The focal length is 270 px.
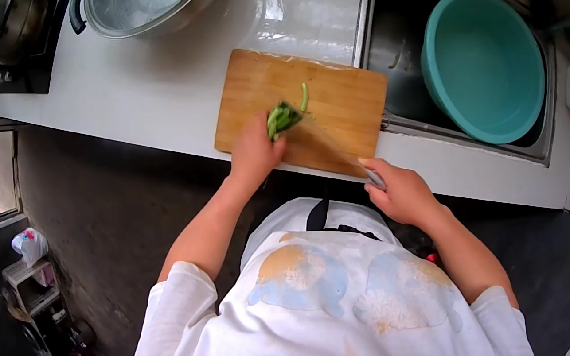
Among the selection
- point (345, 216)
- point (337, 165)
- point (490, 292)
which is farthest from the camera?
point (337, 165)

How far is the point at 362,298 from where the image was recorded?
24.3 cm

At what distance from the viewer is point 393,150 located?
48.9cm

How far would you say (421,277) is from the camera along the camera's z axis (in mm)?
255

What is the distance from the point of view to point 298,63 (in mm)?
466

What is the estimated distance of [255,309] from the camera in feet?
0.770

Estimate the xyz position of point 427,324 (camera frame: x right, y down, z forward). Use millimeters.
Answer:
(130, 141, 202)

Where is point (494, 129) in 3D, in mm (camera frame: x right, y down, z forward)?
(472, -103, 474)

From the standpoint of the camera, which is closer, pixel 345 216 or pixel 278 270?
pixel 278 270

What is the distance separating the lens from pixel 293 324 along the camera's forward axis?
0.214 m

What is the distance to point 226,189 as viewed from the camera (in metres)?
0.401

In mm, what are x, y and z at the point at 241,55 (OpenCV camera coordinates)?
(-86, -231, 474)

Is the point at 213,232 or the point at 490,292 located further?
the point at 213,232

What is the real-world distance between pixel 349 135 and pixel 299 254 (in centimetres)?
27.5

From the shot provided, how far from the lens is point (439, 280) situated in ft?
0.824

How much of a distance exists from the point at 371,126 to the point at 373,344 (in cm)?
38.4

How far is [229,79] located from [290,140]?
167 mm

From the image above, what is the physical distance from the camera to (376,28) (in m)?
0.625

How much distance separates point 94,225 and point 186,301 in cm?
160.9

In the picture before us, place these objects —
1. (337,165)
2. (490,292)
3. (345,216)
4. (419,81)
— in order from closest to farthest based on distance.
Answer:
(490,292)
(345,216)
(337,165)
(419,81)

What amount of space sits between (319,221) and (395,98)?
1.505 ft

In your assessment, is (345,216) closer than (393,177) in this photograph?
No

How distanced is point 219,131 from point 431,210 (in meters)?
0.395
